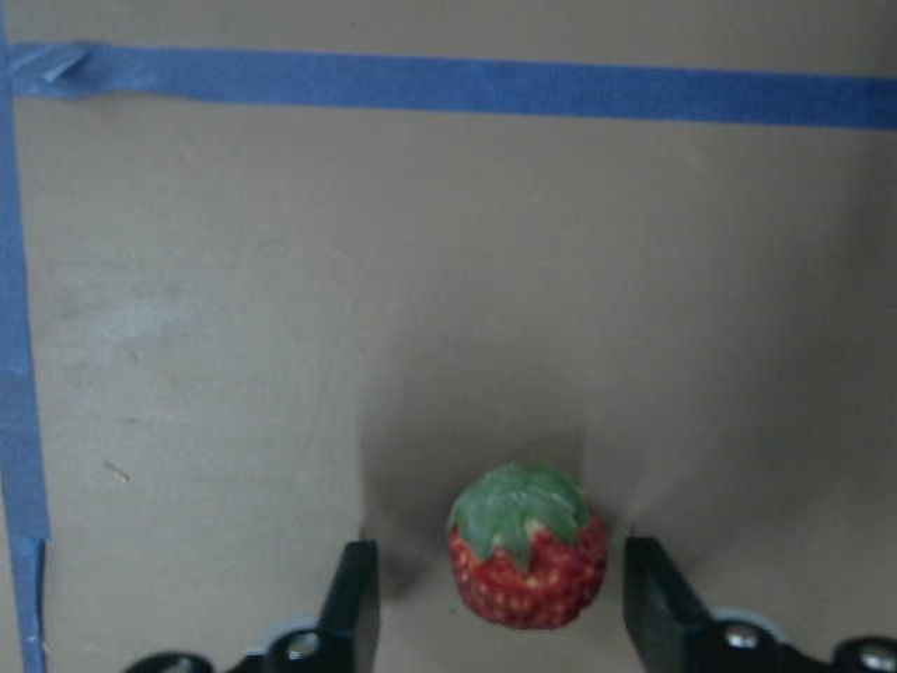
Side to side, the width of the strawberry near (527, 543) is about 3.1 cm.
